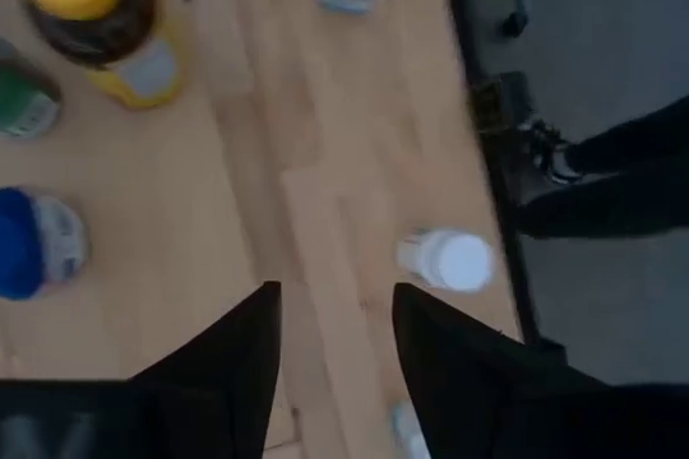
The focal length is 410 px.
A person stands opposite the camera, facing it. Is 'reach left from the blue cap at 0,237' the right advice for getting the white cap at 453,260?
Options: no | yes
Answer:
yes
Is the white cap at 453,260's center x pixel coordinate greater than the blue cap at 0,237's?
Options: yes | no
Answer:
yes
